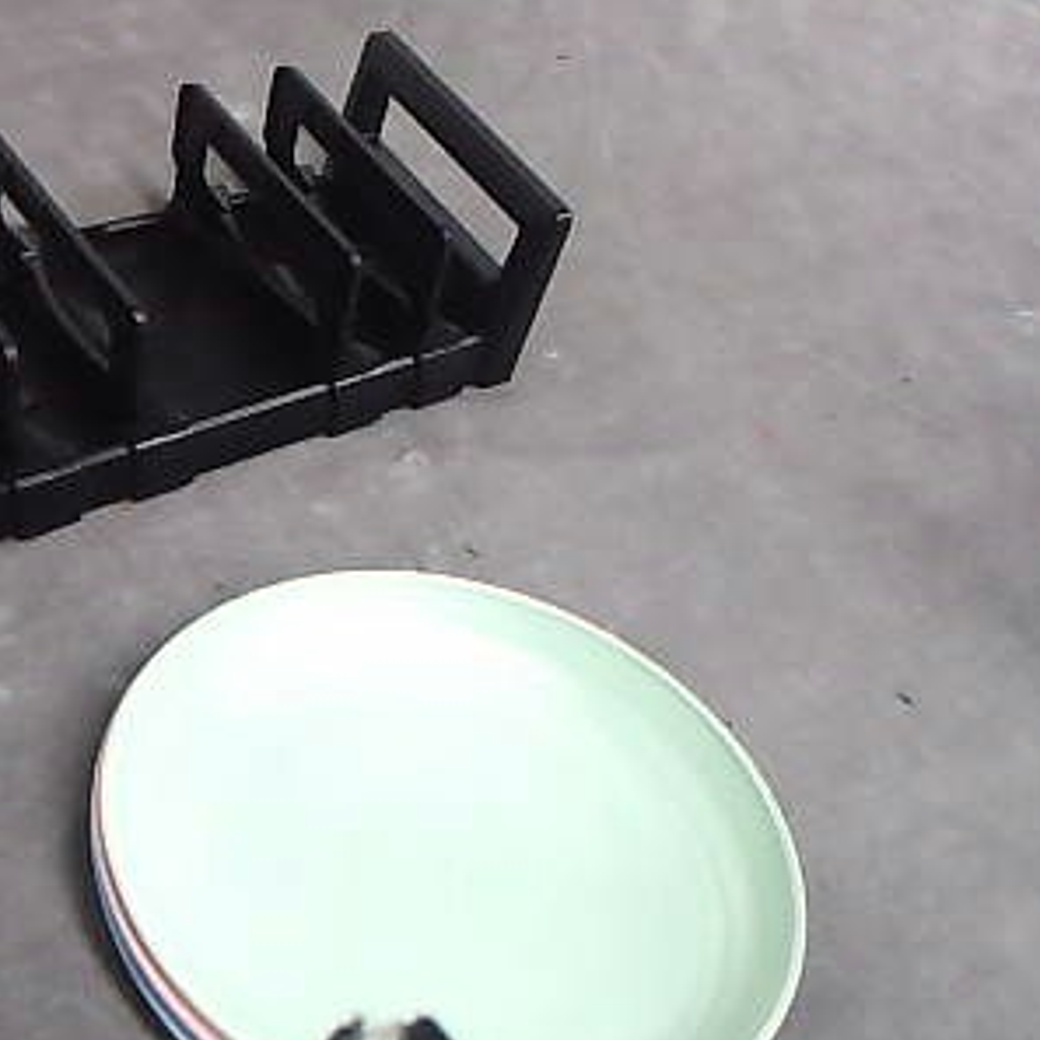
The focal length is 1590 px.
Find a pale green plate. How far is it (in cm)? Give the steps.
Position in the image: (397, 796)
Opposite edges: (100, 771), (801, 924)
Apparent size = √((801 − 100)² + (924 − 771)²) = 718 px
True size ≈ 20.8 cm
Distance from the camera = focal length × true size ÷ apparent size = 1590 × 20.8 ÷ 718 = 46.1 cm
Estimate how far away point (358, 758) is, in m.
0.493
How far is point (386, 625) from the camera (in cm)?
51.5
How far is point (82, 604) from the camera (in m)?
0.512
